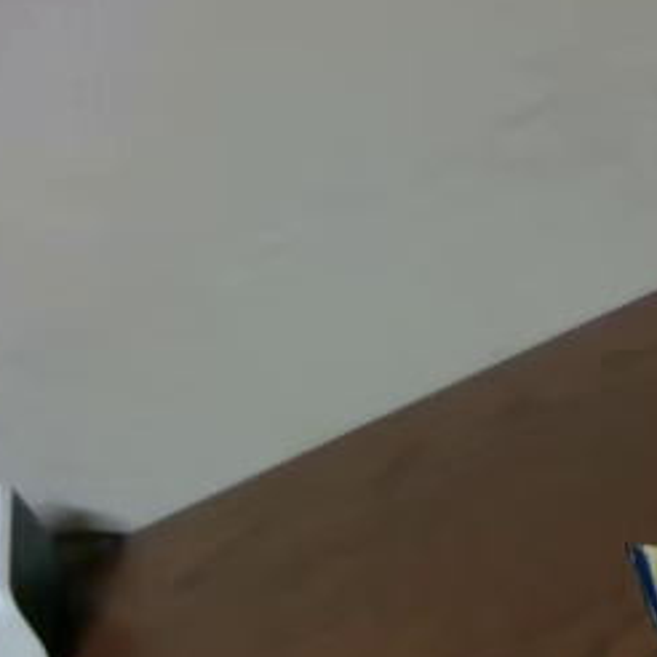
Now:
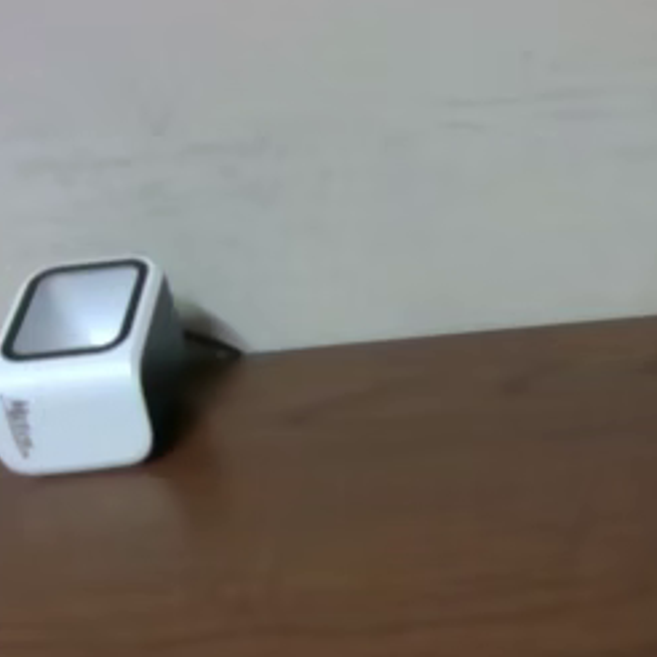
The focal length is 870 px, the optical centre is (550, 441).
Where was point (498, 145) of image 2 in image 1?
[294, 258]
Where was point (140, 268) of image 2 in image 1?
out of view
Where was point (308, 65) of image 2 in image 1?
[85, 247]
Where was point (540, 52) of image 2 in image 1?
[300, 160]
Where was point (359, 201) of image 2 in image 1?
[182, 354]
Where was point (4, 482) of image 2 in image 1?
out of view
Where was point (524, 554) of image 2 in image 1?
[424, 638]
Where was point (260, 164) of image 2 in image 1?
[74, 353]
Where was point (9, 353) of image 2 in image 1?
out of view
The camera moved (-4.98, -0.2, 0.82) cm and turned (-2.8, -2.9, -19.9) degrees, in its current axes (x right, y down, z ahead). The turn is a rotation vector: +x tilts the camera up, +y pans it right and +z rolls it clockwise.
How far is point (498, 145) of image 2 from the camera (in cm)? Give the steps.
In image 1: (294, 258)
Lens distortion: small
Corrected for the turn = (294, 258) rotated by (2.8, 2.9, 19.9) degrees = (422, 147)
Parallax in x = 422 − 498 = -76 px
Pixels from centre = 422 − 550 = -128 px
Depth = (focal length × move right − pixels from centre × move ahead) / parallax = (870 × (-4.98) − (-128) × 0.82) / (-76) = (-4332.6 − (-104.96)) / (-76) = -4227.64 / (-76) = 55.6 cm
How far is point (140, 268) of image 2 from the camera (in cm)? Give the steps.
In image 1: out of view, so can't triangulate
Depth by eye ≈ 51.8 cm
